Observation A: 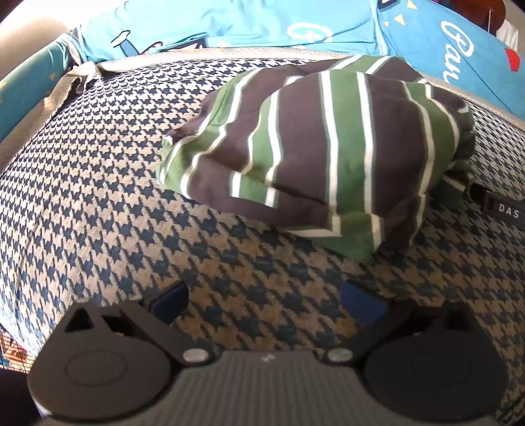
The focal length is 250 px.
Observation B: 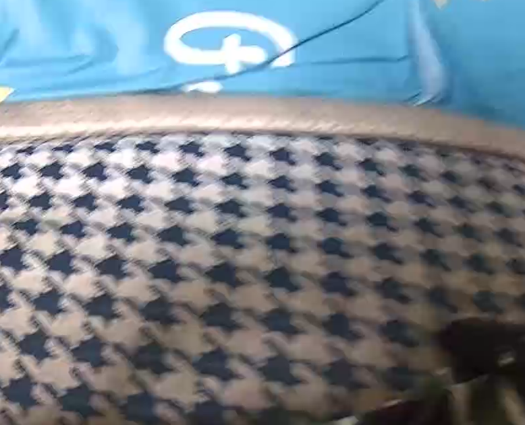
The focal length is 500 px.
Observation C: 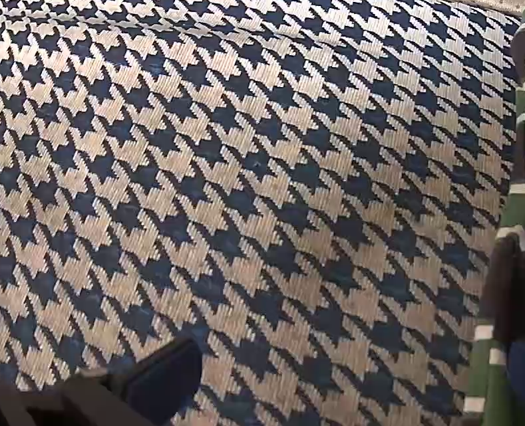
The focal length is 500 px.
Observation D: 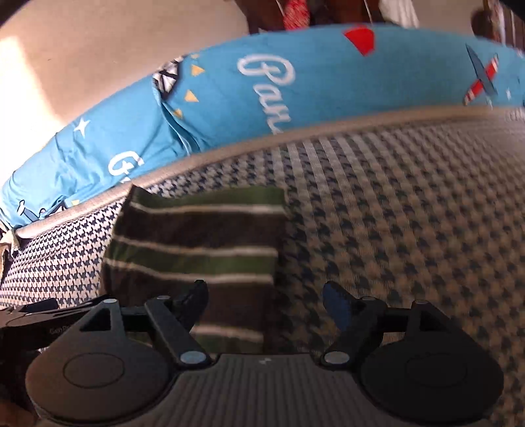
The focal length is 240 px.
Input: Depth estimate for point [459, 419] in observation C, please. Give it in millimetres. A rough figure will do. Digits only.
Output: 168
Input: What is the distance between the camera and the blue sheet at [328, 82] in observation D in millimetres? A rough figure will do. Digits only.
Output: 332
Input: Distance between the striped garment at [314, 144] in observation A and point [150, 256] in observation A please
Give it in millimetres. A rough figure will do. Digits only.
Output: 146
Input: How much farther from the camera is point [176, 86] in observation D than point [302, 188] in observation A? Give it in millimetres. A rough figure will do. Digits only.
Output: 172
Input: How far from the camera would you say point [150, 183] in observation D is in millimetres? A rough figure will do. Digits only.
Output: 384
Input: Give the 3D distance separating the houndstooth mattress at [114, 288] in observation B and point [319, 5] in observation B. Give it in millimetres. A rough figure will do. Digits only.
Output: 218
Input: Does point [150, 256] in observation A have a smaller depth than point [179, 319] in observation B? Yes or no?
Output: Yes.
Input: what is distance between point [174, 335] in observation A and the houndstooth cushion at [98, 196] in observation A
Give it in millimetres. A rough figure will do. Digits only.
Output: 209
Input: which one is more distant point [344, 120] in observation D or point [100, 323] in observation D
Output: point [344, 120] in observation D
